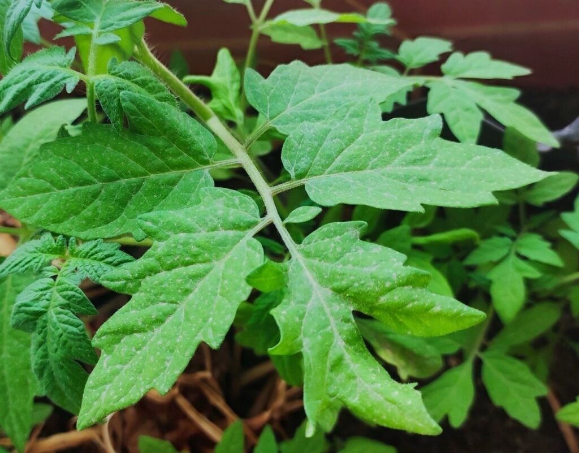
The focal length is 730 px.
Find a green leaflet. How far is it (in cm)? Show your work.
Pixel: (395, 163)
Edge pixels: (282, 151), (544, 176)
Size in pixels = sqrt((544 - 282)^2 + (176 - 151)^2) = 263 px
Actual size ≈ 7.1 cm
Distance from the camera = focal length * actual size / size in pixels = 730 * 7.1 / 263 = 19.7 cm
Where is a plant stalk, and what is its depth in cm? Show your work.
Pixel: (222, 136)
Edge pixels: (144, 42), (297, 254)
Size in pixels = sqrt((297 - 144)^2 + (254 - 42)^2) = 261 px
Actual size ≈ 8.2 cm
Distance from the camera = focal length * actual size / size in pixels = 730 * 8.2 / 261 = 22.9 cm
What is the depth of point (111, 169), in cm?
19.8
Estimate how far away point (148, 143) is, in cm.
20.1
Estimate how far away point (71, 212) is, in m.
0.20
